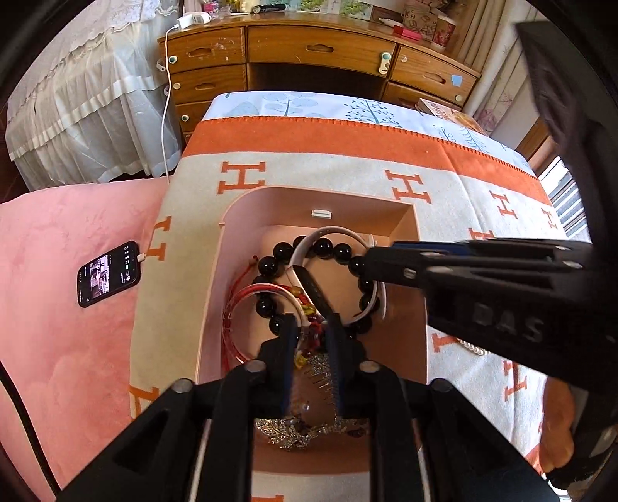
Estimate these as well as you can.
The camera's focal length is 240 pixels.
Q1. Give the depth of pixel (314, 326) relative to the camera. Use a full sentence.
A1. Pixel (314, 326) lies at roughly 140 millimetres from the camera.

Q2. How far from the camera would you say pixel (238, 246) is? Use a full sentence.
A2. Pixel (238, 246) has a depth from the camera of 164 millimetres.

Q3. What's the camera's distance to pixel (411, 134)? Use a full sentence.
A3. From the lens, pixel (411, 134) is about 280 millimetres away.

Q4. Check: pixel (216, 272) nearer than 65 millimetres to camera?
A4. No.

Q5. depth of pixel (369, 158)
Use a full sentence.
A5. Pixel (369, 158) lies at roughly 245 millimetres from the camera.

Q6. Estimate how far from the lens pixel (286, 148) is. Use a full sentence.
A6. Relative to the camera, pixel (286, 148) sits at a depth of 240 millimetres.

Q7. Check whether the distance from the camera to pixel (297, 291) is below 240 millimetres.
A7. Yes.

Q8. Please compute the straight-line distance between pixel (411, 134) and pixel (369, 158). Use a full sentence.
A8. The Euclidean distance from pixel (411, 134) to pixel (369, 158) measures 106 millimetres.

